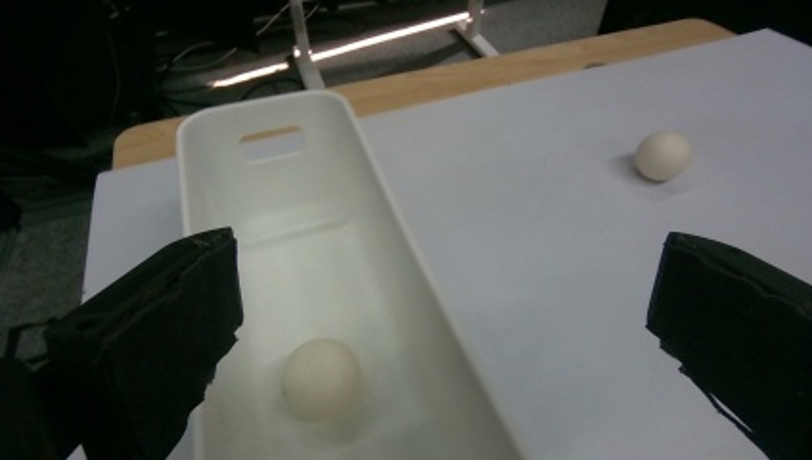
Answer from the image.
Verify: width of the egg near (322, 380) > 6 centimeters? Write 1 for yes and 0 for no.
0

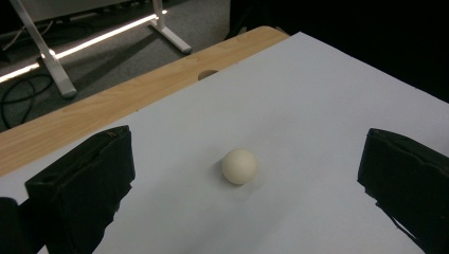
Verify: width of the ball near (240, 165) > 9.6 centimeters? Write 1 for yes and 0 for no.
0

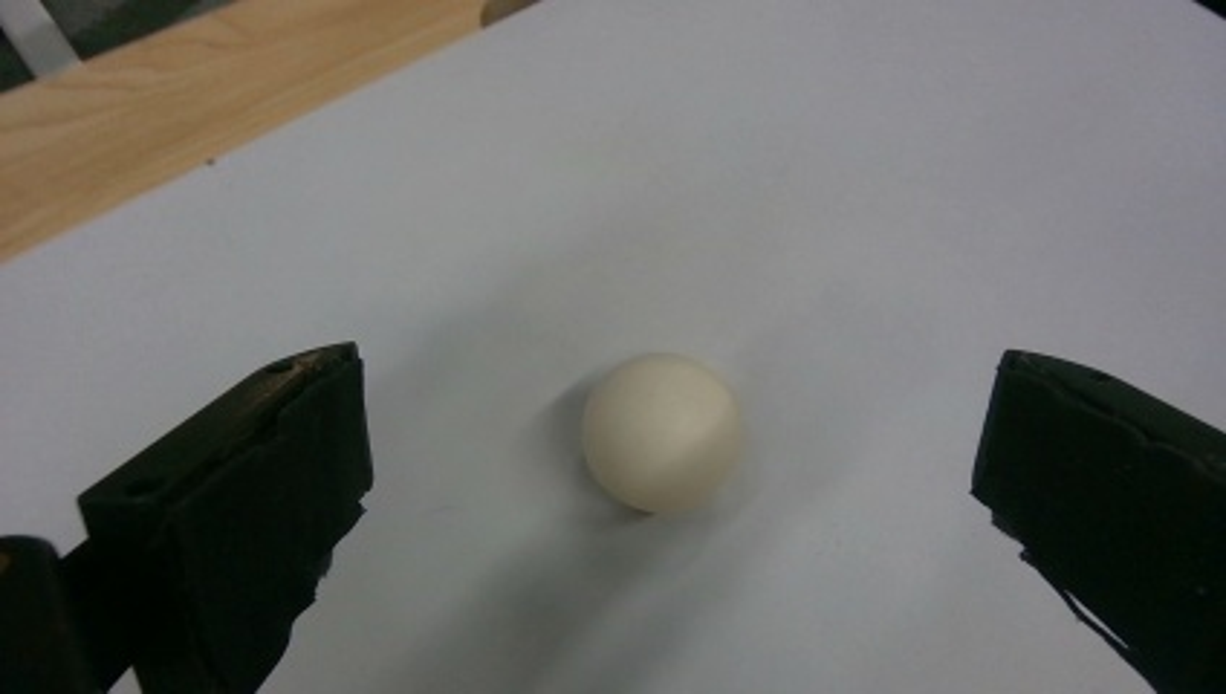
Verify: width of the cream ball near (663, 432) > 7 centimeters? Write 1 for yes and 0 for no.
0

